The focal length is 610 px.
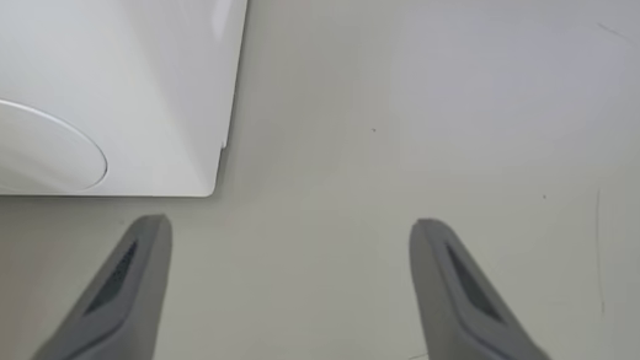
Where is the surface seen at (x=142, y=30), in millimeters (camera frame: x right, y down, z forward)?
(-74, -63, 245)

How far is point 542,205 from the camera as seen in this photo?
38.8cm

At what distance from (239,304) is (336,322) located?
58 millimetres

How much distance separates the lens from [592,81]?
0.431m

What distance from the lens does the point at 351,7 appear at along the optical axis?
480mm

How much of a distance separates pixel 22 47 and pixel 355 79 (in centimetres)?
25.0

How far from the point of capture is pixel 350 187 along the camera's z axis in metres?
0.402

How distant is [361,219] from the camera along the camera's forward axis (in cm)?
39.0

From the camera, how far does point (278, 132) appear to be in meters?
0.427

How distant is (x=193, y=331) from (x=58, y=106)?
0.155 meters

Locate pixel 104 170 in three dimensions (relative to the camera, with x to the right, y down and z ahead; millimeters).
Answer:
(-125, -6, 345)

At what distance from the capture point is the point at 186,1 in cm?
30.2

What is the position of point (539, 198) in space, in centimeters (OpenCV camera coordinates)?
(13.4, 1.1, 39.0)

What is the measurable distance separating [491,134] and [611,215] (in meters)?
0.086

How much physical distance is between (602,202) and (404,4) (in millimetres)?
207

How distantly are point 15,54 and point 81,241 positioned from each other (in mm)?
170

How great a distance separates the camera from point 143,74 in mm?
264

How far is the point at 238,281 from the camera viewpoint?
37.5 centimetres
